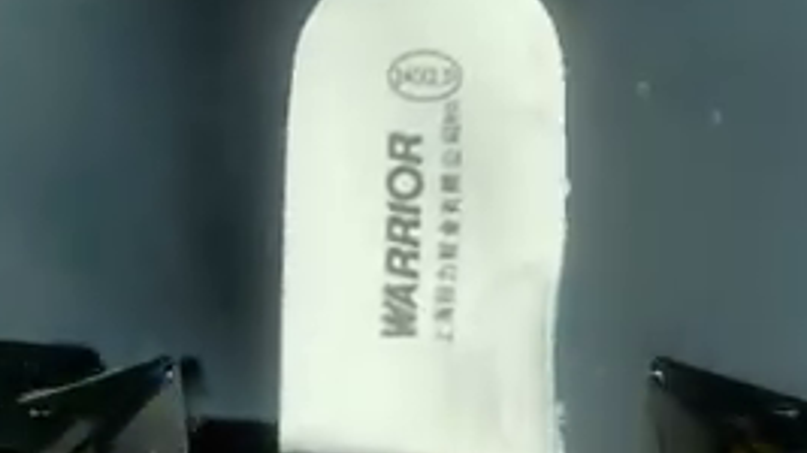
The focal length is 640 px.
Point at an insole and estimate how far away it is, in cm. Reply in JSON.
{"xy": [427, 92], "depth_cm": 14.8}
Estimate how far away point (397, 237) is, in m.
0.152
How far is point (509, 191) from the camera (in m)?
0.149
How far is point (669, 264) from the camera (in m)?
0.290
